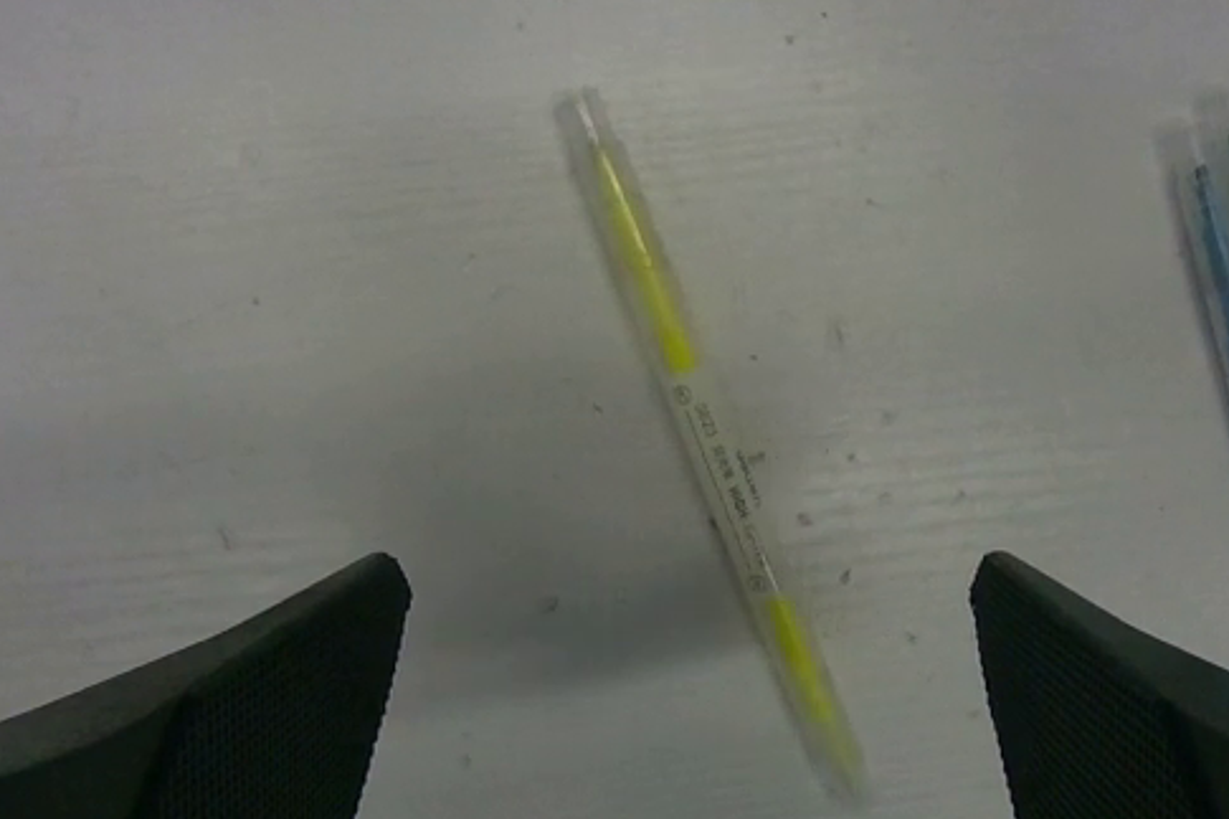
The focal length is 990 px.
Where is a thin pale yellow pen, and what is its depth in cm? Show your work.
Location: (604, 178)
Endpoints: (575, 97), (851, 795)
Apparent size = sqrt((851 - 575)^2 + (795 - 97)^2) = 751 px
Physical size ≈ 15.1 cm
Distance = focal length * physical size / apparent size = 990 * 15.1 / 751 = 19.9 cm
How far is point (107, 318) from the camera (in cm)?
17.1
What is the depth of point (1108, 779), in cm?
9.7
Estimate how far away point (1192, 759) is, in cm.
7.9
